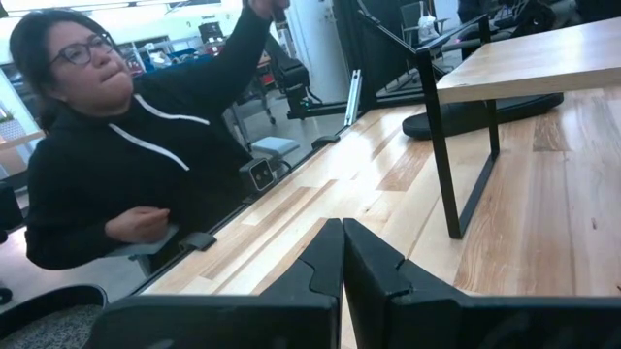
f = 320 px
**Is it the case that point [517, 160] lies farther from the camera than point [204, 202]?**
no

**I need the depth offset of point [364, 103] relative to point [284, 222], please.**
Just about 400 mm.

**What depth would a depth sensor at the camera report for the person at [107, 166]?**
It's about 496 mm away.

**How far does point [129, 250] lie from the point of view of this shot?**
It's 484 mm away.

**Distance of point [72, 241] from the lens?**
About 478 mm.

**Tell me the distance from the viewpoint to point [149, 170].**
520 mm or so.

